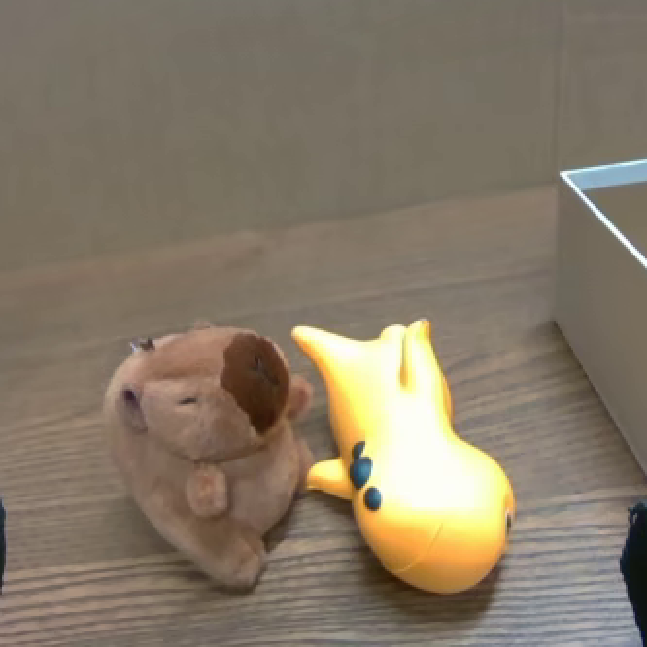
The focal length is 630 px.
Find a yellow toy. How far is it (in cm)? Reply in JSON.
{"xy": [424, 484], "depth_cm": 23.9}
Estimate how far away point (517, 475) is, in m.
0.309
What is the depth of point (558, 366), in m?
0.375
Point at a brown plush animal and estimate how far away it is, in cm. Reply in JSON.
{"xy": [204, 403], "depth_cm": 24.7}
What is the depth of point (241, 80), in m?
0.544
